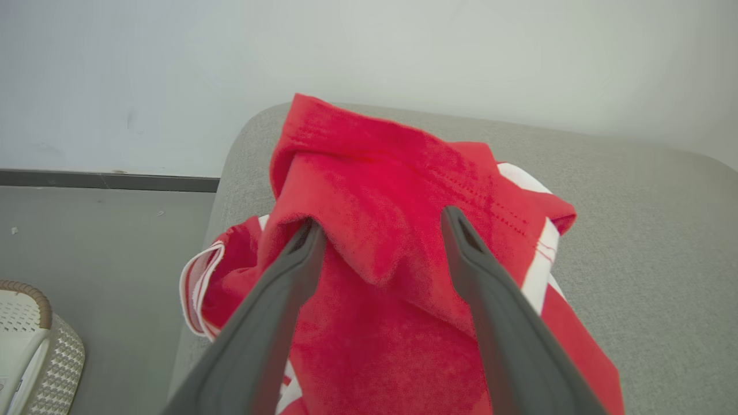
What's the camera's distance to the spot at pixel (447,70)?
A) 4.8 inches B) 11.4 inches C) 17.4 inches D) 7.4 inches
C
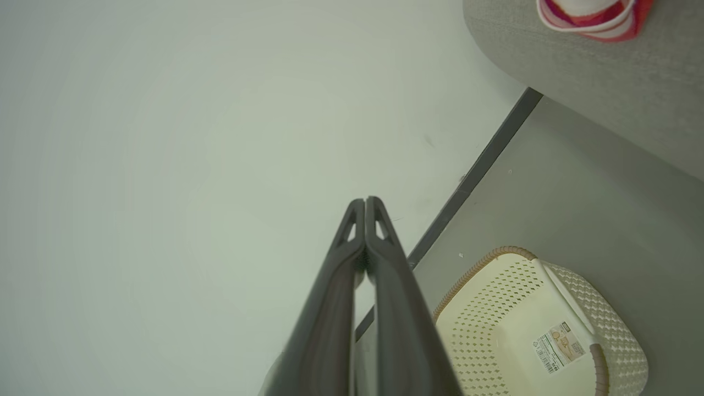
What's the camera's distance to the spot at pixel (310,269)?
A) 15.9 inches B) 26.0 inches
B
